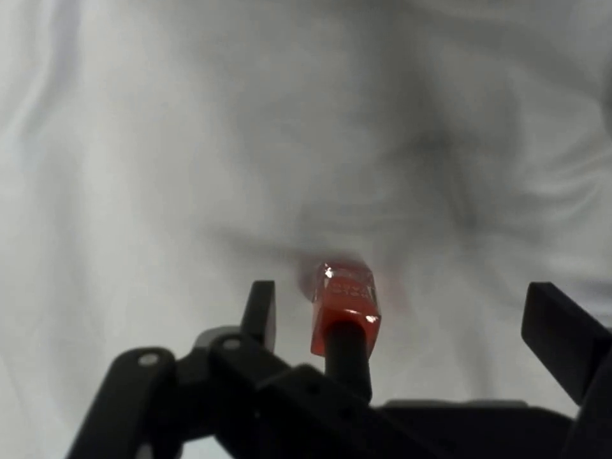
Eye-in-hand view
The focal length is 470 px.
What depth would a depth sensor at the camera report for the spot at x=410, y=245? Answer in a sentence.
Looking through the camera, the spot at x=410, y=245 is about 8.8 inches away.
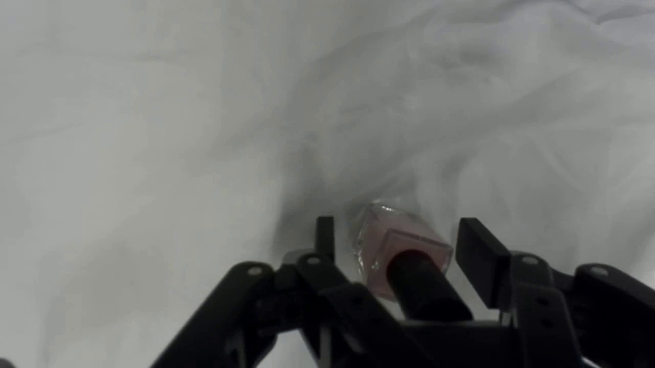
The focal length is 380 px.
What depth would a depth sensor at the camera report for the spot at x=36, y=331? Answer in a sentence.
Looking through the camera, the spot at x=36, y=331 is about 7.1 inches away.
